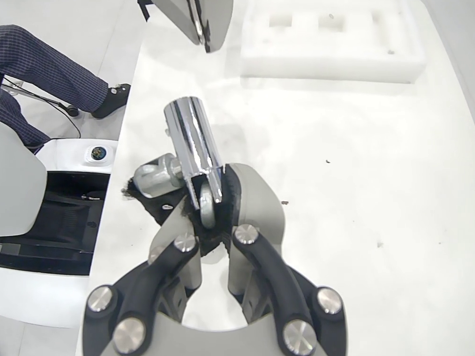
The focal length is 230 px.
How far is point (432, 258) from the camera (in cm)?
27.6
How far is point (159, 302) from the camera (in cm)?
6.9
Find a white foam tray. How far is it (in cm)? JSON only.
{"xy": [331, 32], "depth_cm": 37.8}
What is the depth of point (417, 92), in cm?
35.4
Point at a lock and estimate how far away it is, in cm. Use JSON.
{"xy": [191, 136], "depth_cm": 10.1}
